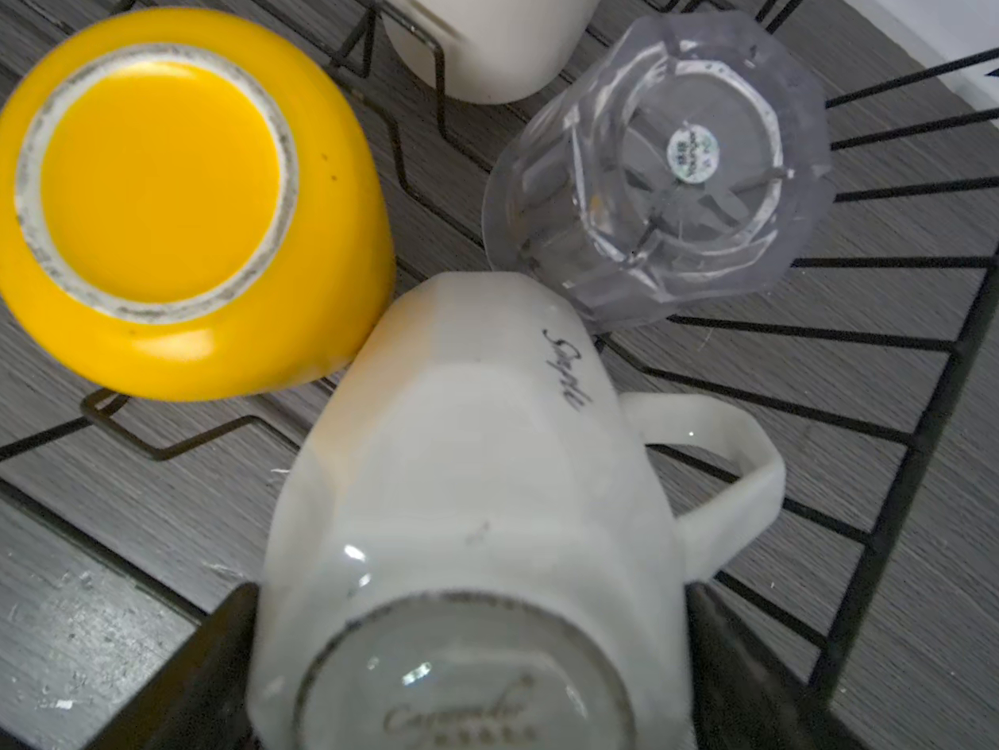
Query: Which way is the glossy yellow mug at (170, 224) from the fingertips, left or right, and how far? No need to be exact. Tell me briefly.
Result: Around 56 millimetres left.
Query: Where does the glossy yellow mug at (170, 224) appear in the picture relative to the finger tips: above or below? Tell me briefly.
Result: The glossy yellow mug at (170, 224) appears above the finger tips in the picture.
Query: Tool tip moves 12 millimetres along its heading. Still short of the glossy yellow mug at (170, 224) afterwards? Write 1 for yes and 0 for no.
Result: 1
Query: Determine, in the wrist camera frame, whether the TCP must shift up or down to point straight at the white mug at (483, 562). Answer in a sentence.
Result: I'd say up.
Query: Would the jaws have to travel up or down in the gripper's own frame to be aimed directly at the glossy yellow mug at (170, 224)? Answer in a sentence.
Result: It's up in the gripper's frame.
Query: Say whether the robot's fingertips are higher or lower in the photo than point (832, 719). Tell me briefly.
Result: In the photo, the robot's fingertips appear higher than point (832, 719).
